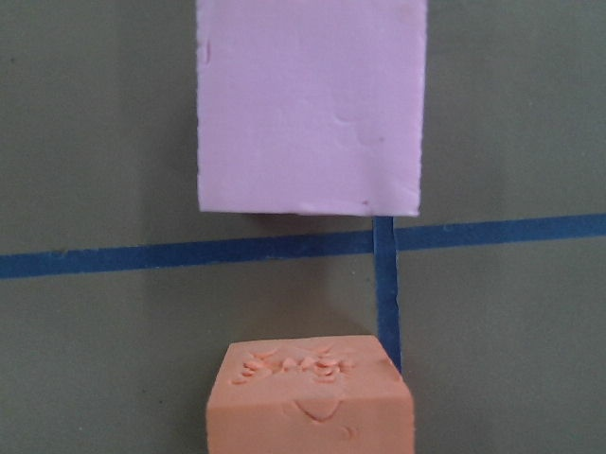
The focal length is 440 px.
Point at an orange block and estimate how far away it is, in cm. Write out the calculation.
Position in the image: (316, 394)
Endpoints: (211, 394), (410, 394)
Apparent size = 410 − 211 = 199 px
True size ≈ 6.0 cm
Depth = focal length × true size ÷ apparent size = 440 × 6.0 ÷ 199 = 13.3 cm
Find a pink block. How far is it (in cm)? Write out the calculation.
Position in the image: (312, 84)
Endpoints: (198, 107), (421, 107)
Apparent size = 421 − 198 = 223 px
True size ≈ 6.1 cm
Depth = focal length × true size ÷ apparent size = 440 × 6.1 ÷ 223 = 12.0 cm
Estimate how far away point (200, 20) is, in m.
0.116
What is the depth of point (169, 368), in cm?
18.5
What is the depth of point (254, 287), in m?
0.184
